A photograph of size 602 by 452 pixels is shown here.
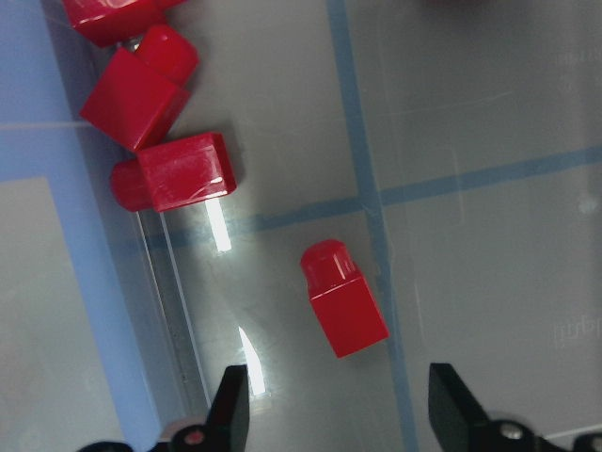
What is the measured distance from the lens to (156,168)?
0.207m

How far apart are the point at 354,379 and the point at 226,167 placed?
154mm

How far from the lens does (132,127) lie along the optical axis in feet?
0.665

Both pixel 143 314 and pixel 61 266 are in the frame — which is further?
pixel 143 314

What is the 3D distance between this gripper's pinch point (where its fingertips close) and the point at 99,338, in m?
0.107

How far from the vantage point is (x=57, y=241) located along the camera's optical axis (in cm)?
17.4

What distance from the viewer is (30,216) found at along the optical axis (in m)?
0.161

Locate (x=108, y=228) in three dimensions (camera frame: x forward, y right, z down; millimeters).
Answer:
(213, -95, 0)

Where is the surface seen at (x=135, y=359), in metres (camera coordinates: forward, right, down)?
(0.221, -0.085, 0.067)

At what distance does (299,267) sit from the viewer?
25.7 centimetres

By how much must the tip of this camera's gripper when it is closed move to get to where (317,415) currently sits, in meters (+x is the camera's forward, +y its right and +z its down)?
(0.116, -0.004, 0.061)

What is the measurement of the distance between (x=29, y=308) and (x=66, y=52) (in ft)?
0.400

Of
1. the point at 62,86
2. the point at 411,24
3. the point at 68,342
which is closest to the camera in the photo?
the point at 68,342

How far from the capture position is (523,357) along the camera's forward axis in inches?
10.93

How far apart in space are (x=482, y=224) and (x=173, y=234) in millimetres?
180

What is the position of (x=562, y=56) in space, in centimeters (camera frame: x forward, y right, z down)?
(24.3, 14.5, -9.5)

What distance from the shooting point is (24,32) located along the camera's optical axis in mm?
177

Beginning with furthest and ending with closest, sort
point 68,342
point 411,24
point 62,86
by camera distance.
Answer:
1. point 411,24
2. point 62,86
3. point 68,342

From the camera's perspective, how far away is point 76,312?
0.586 feet

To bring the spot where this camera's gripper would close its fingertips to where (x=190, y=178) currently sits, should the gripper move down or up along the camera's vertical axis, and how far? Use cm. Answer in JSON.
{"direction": "up", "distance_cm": 8.1}

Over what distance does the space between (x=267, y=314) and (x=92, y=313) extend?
0.332 ft

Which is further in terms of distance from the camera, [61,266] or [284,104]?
[284,104]

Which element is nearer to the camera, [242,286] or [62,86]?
[62,86]

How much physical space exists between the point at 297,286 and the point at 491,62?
167mm

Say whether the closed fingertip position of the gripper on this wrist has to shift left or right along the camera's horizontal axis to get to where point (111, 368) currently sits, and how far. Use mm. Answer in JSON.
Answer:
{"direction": "left", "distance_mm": 100}

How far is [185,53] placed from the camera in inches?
8.16

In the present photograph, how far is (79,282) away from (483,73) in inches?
9.07
